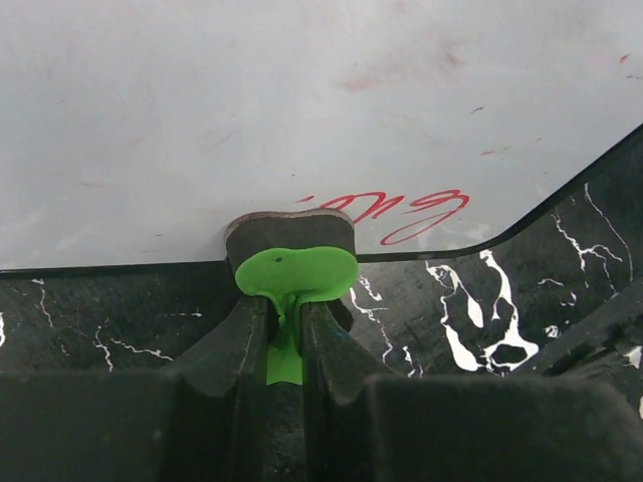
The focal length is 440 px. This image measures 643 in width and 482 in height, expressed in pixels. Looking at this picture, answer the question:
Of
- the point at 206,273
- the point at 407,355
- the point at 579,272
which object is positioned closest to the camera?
the point at 206,273

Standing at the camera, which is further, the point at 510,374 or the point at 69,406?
the point at 510,374

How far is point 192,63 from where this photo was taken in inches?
2.87

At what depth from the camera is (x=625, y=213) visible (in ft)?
0.72

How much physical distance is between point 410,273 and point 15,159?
152mm

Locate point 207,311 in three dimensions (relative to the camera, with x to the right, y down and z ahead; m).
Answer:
(-0.046, 0.028, 0.170)

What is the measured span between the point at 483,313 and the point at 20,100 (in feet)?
0.63

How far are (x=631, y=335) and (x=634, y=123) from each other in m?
0.16

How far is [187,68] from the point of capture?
0.241 feet

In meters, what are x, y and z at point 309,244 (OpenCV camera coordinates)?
(-0.003, 0.001, 0.114)

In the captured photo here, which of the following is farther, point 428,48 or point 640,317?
point 640,317

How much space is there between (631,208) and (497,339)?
0.308 feet

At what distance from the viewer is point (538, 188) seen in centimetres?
13.5

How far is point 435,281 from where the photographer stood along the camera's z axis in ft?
0.64

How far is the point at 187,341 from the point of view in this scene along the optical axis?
0.555 ft

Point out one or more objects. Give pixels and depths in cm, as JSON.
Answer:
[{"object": "green eraser", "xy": [295, 274], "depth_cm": 11.9}]

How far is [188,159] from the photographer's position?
9.3cm

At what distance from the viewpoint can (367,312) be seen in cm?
18.8
